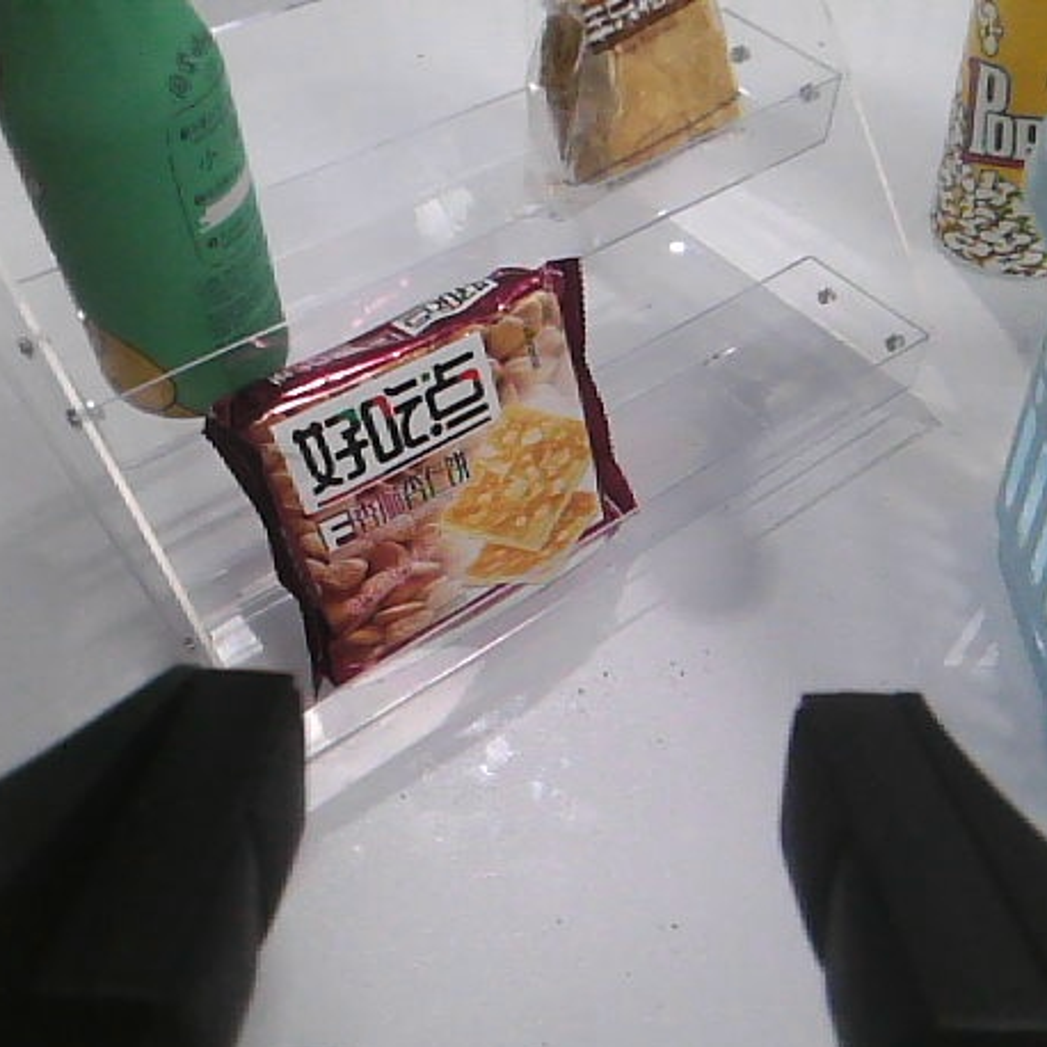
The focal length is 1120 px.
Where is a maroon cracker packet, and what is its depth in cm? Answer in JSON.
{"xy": [435, 472], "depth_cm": 39.6}
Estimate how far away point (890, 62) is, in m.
0.747
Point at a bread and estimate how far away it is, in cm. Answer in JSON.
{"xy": [632, 81], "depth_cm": 43.8}
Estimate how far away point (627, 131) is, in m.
0.449
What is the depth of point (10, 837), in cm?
8.0
